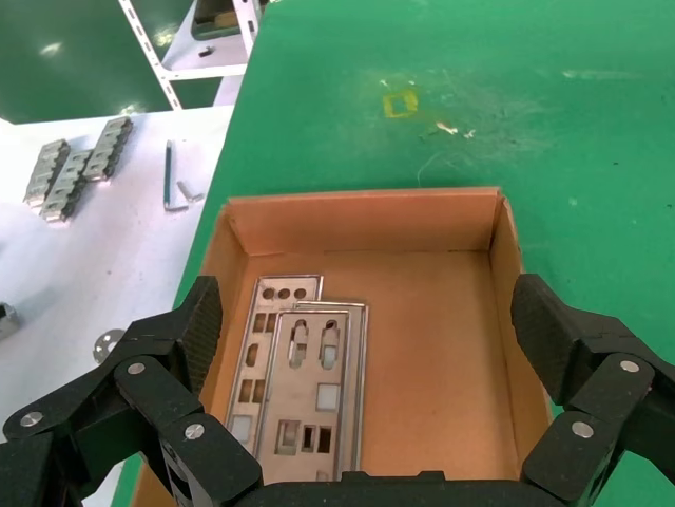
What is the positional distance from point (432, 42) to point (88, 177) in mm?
452

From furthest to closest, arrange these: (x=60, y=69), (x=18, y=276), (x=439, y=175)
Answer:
(x=60, y=69)
(x=18, y=276)
(x=439, y=175)

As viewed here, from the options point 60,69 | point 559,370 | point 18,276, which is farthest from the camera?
point 60,69

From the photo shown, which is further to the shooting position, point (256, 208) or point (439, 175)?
point (439, 175)

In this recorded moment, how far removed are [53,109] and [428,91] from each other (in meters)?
2.052

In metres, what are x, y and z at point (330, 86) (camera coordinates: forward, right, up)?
(0.451, -0.007, 0.164)

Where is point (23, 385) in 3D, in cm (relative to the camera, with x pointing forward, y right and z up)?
(42.7, -29.7, -12.5)

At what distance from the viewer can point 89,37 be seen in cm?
227.6

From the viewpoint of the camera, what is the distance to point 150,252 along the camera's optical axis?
503 mm

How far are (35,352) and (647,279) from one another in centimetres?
52.4

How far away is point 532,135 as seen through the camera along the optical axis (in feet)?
1.225

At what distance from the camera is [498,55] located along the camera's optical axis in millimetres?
448

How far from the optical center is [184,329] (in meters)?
0.123

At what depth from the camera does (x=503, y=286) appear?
10.70 inches

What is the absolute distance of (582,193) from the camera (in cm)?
33.1

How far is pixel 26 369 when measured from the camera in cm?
43.7

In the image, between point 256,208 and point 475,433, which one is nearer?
point 475,433

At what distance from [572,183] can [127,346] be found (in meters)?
0.326

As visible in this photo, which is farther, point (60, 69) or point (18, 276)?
point (60, 69)

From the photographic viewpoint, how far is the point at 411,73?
1.468ft

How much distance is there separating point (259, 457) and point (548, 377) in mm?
171

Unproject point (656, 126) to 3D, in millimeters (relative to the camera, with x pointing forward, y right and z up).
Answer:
(363, 252, 100)

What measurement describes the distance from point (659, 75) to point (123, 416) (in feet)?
1.585
